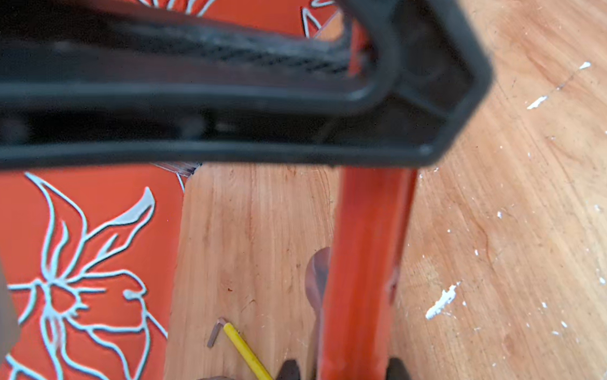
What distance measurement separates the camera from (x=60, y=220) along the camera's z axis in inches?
21.31

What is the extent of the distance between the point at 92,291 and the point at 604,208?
0.567m

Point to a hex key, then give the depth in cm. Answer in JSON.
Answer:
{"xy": [216, 330], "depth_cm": 44.1}

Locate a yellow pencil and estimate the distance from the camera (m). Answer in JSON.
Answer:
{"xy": [250, 354], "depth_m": 0.374}

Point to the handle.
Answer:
(362, 285)

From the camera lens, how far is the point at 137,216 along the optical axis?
61.8 cm

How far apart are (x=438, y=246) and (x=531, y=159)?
3.23 inches

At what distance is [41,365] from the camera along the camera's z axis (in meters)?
0.450

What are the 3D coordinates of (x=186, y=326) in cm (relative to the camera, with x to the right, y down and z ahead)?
(-15.0, 16.8, 50.8)

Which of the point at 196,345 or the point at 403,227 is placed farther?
the point at 196,345

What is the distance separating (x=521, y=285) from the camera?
201 millimetres

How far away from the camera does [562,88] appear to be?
21.4 centimetres

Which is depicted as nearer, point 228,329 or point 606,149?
point 606,149

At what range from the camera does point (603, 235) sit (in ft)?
0.578

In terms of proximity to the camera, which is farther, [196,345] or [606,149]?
[196,345]

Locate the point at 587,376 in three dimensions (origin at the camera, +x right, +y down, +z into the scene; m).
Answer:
(0.139, 0.086, 0.166)

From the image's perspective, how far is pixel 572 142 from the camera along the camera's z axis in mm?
201

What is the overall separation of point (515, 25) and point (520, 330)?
206mm

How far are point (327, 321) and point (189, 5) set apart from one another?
57.2 cm

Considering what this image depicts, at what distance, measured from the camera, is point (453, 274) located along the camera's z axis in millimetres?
236
